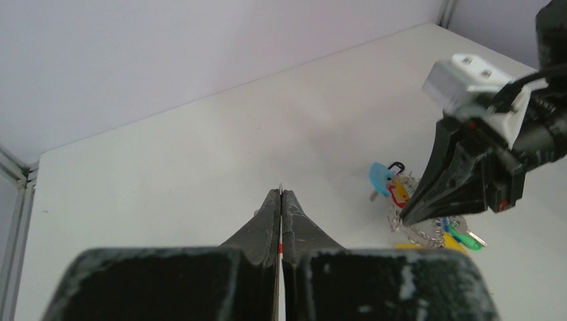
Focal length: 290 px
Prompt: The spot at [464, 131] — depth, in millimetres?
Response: Approx. 237mm.

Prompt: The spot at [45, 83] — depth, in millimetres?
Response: Approx. 529mm.

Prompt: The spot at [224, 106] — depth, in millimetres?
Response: Approx. 667mm.

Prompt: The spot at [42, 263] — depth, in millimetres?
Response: Approx. 442mm.

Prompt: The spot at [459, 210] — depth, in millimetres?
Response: Approx. 288mm.

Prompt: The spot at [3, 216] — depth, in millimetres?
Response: Approx. 526mm.

